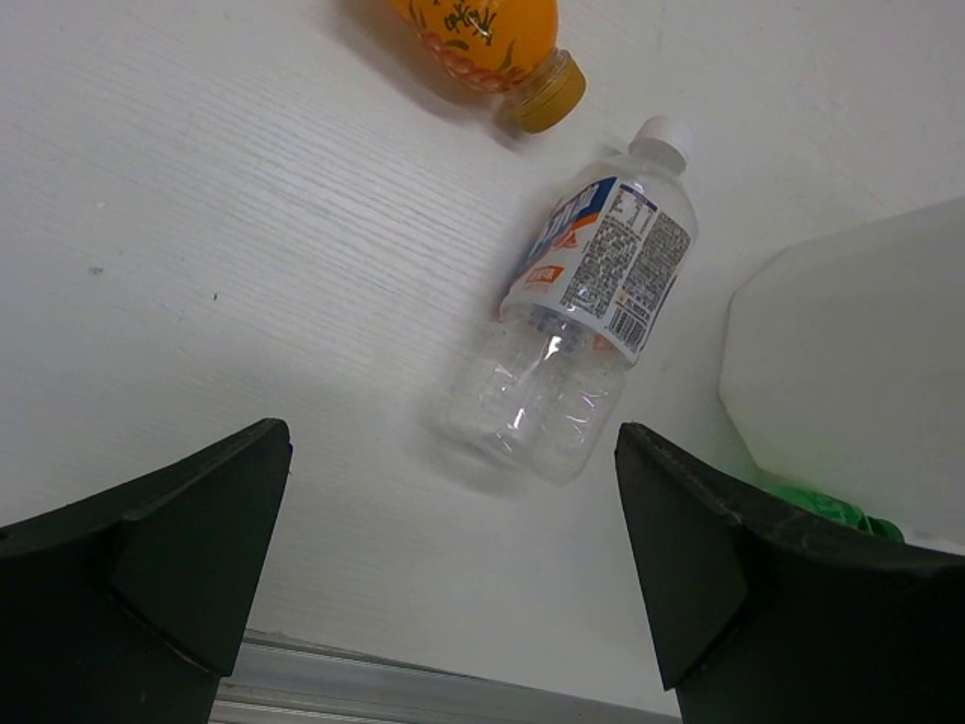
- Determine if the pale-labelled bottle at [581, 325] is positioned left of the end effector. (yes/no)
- No.
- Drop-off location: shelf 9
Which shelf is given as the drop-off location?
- Shelf 9
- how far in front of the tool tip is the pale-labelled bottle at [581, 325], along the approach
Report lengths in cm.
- 10.2 cm.
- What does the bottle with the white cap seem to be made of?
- It seems to be made of clear plastic.
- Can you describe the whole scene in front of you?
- You are looking down at a pale surface with a clear, white-capped bottle lying between your two dark gripper fingers. An orange bottle with a yellowish cap is partly in view at the top, and a large white object sits at the right edge with something green showing beneath it. A metallic strip runs along the bottom.
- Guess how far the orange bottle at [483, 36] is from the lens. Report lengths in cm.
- 25.4 cm.
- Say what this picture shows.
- It shows bottles lying on a pale surface, seen from above with two dark gripper fingers in the foreground.
